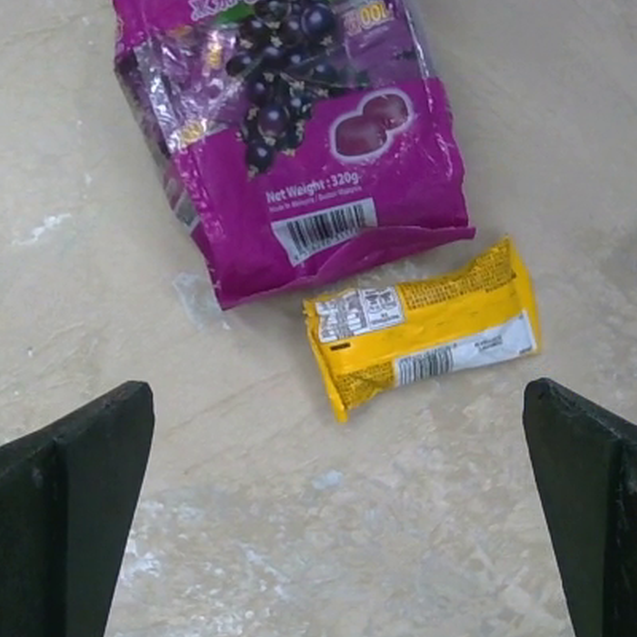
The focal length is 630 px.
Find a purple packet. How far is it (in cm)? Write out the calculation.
Location: (287, 94)
Endpoints: (148, 142), (428, 55)
Span in pixels = sqrt((428 - 148)^2 + (142 - 55)^2) = 293 px
Actual span: about 12.9 cm
Distance = focal length * actual span / span in pixels = 630 * 12.9 / 293 = 27.7 cm
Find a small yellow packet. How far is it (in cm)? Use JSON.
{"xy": [382, 339], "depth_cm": 30.2}
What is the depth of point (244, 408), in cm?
31.8
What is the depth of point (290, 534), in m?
0.32
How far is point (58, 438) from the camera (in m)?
0.10
